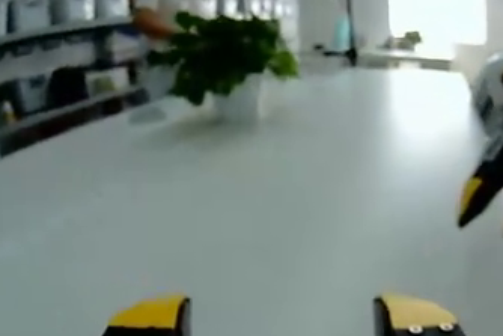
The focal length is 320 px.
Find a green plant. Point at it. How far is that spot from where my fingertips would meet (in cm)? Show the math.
Where the fingertips would meet: at (284, 298), depth ≈ 11.6 cm
Green plant: at (216, 51), depth ≈ 71.0 cm
Ahead = object depth − fingertip depth = 71.0 − 11.6 = 59.4 cm
Right of the fingertips ≈ -14.1 cm
Down from the fingertips ≈ -28.4 cm
Distance = √(ahead² + right² + down²) = √(59.4² + (-14.1)² + (-28.4)²) = 67.3 cm
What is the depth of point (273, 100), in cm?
109.2
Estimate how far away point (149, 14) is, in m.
1.275
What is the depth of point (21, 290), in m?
0.250
